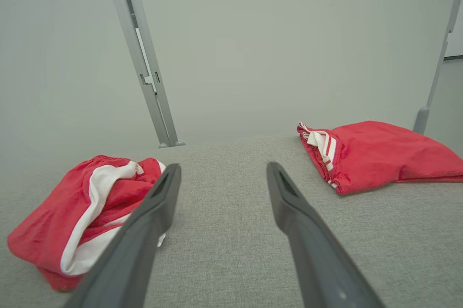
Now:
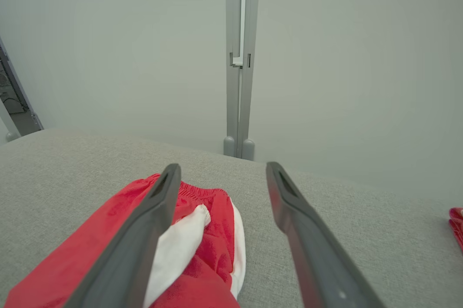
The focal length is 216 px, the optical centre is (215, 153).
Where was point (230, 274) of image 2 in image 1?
hidden
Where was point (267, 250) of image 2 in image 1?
[186, 178]
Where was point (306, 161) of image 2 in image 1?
[227, 144]
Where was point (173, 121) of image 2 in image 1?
[109, 144]
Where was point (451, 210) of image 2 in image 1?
[297, 127]
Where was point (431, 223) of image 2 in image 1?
[287, 139]
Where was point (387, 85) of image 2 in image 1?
[258, 71]
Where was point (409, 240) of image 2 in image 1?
[273, 149]
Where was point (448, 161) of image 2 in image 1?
[318, 112]
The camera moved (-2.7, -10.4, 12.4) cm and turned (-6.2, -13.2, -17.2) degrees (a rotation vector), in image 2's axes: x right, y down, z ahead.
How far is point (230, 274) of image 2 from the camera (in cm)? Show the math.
Match in image 1: hidden, so can't triangulate
Estimated depth ≈ 18.7 cm
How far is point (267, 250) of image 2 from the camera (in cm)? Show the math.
Match in image 1: (186, 178)
Lens distortion: small
Corrected for the turn = (186, 178) rotated by (6.2, 13.2, 17.2) degrees = (233, 153)
Parallax in y = 153 - 250 = -97 px
Pixels from centre = 153 - 153 = 0 px
Depth = (focal length · move down - pixels from centre · move ahead) / parallax = (216 · (-10.4) - 0 · 12.4) / (-97) = (-2246.4 - 0) / (-97) = -2246.4 / (-97) = 23.2 cm
